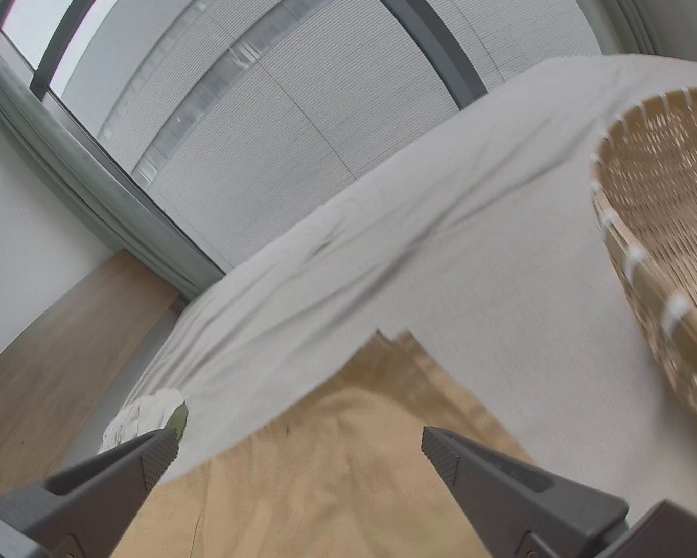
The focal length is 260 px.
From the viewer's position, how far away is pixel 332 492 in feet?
0.539

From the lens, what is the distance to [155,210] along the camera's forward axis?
1.052 meters

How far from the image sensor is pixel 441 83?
900 mm

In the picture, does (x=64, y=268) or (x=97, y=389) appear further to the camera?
(x=64, y=268)

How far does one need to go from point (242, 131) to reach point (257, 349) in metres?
0.955

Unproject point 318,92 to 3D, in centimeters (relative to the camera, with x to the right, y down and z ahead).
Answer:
(-9.1, -71.9, 90.5)

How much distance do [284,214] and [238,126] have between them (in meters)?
0.423

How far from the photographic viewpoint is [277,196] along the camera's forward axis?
108.4cm

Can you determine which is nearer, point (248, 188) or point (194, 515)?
point (194, 515)

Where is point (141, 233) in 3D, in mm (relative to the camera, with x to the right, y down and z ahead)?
(-948, -230, 990)

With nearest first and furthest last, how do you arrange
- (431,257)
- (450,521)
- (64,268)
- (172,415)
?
(450,521)
(431,257)
(172,415)
(64,268)

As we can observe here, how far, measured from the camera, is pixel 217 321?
0.662m

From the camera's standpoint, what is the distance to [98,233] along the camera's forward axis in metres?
0.974

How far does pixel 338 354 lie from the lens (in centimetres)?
28.7

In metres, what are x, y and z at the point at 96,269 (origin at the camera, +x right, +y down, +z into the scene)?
(-1.131, -0.064, 0.862)

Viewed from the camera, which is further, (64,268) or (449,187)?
(64,268)

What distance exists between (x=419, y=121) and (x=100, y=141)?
4.979 ft

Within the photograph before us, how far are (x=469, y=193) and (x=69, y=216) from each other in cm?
168.6

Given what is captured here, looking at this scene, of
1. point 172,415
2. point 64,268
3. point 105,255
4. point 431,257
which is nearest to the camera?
point 431,257

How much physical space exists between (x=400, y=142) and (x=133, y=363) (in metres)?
1.459

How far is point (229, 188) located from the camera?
1.065 meters

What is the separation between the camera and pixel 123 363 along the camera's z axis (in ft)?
2.559

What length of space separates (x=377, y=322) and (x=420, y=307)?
1.96 inches
